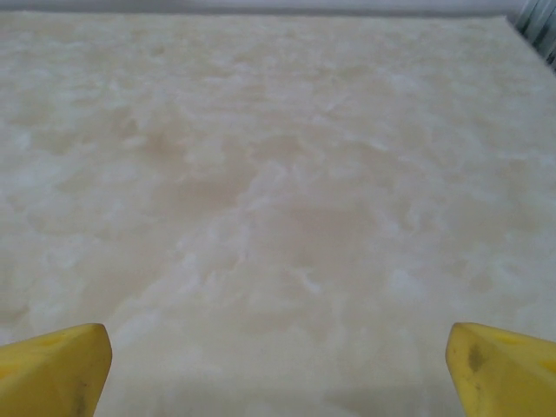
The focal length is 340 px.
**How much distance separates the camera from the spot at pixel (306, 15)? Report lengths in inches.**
15.1

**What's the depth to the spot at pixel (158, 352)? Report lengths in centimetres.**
15.8

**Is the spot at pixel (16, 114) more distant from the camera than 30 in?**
no

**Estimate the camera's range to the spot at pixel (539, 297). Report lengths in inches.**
7.0

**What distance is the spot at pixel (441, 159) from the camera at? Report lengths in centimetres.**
24.2

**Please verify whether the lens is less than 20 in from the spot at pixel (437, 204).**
yes

